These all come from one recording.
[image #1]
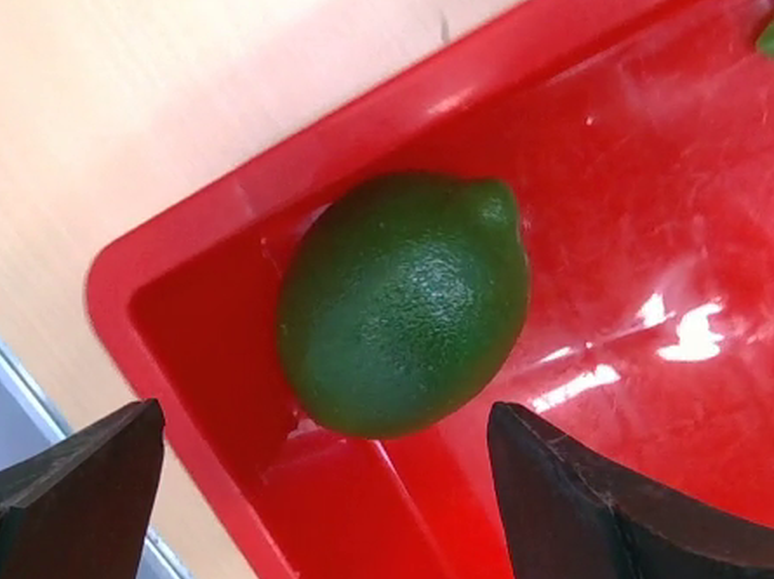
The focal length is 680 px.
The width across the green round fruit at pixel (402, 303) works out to 6.8 cm.
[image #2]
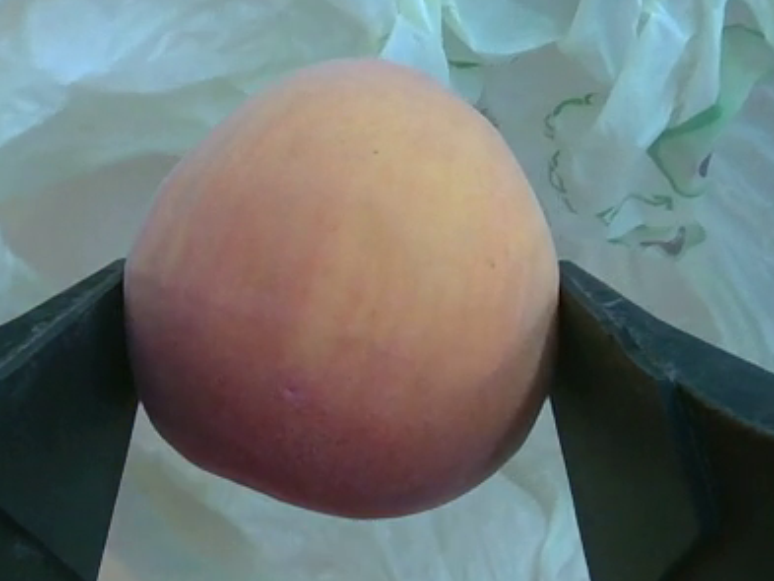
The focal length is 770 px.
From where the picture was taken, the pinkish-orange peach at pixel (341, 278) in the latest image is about 11.1 cm away.
